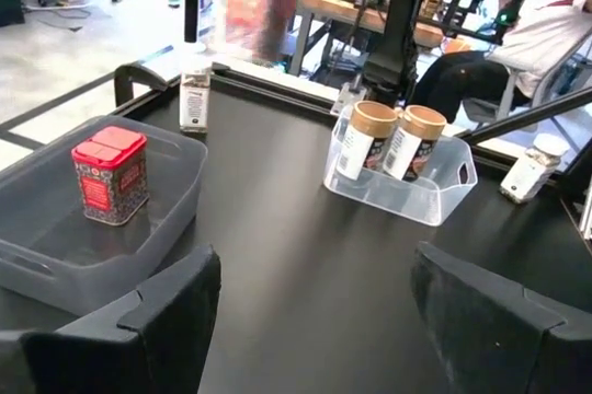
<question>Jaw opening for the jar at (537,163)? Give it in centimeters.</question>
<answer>5.2 centimeters</answer>
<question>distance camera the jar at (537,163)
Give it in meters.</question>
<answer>0.561 meters</answer>
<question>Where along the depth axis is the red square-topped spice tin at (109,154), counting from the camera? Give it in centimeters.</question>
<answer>34.0 centimeters</answer>
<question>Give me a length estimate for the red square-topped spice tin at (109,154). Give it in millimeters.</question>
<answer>102 millimeters</answer>
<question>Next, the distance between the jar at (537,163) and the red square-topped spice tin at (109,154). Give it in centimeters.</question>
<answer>61.6 centimeters</answer>
